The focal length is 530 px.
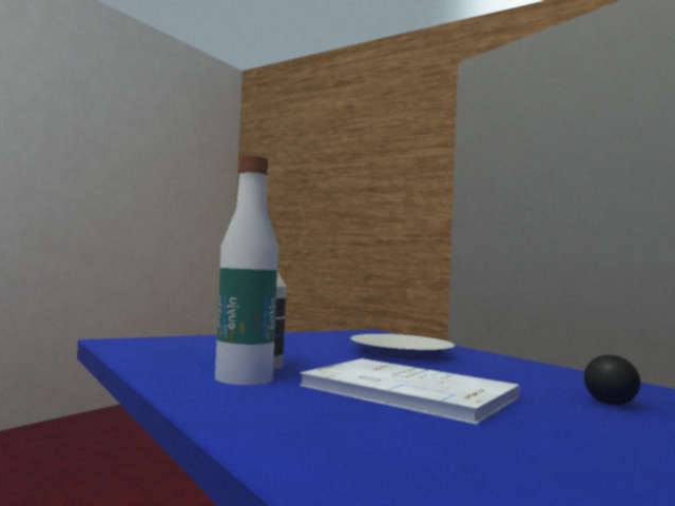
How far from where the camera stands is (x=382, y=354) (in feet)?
2.42

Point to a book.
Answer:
[415,389]

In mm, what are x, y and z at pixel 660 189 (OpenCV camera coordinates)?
(497, -99, 864)

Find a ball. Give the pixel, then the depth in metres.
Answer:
(612, 380), 0.513 metres

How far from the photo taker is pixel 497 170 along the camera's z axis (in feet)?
3.65

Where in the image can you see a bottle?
[248,284]

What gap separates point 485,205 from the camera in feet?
3.71

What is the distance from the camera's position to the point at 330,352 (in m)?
0.75

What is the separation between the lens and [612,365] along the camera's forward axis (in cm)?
51.9

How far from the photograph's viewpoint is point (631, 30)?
91.2cm

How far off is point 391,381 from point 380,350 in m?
0.21

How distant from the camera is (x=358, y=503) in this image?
0.905 ft

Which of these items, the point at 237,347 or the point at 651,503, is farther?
the point at 237,347

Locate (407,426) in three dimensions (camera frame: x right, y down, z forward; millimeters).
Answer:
(54, 134, 417)

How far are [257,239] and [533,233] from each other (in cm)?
67.9

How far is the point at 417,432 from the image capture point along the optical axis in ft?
1.32

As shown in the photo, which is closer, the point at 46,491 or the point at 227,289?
the point at 227,289

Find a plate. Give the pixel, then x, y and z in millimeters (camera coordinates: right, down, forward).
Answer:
(402, 343), at (98, 138, 821)

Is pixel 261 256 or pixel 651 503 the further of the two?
pixel 261 256

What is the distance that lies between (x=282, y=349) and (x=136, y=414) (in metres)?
0.19

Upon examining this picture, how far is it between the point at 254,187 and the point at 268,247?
0.06 meters
